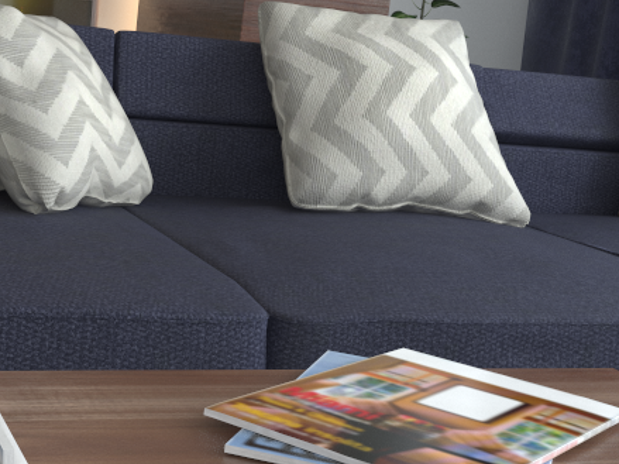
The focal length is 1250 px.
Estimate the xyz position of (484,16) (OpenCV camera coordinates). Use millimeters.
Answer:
(695, -860, 4956)

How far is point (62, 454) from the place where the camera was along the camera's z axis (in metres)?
0.85

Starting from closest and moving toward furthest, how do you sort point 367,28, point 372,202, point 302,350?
point 302,350 < point 372,202 < point 367,28

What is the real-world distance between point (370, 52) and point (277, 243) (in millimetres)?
563

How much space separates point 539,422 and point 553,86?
1.89m

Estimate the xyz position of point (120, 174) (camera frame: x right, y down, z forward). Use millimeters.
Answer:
(-320, -98, 2092)

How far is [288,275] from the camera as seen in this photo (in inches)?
68.2

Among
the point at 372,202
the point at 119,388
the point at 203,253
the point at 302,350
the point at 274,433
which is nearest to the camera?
the point at 274,433

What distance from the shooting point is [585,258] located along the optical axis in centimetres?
211

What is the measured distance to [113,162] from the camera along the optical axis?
2.07 meters

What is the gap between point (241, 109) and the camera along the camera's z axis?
2.44m

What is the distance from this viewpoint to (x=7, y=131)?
74.9 inches

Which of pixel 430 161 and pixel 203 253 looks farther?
pixel 430 161

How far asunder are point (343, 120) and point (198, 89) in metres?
0.32

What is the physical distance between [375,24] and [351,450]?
1.64m

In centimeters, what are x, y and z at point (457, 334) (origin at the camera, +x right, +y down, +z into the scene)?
(19, 13, 165)

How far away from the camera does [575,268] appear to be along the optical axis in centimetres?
200

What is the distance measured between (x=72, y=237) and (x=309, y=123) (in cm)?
62

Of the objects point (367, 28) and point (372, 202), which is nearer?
point (372, 202)

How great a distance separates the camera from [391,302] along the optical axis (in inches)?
65.9

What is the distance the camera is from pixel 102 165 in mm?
2044

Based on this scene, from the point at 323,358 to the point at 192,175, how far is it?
130 centimetres

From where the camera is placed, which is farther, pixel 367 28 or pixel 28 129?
pixel 367 28
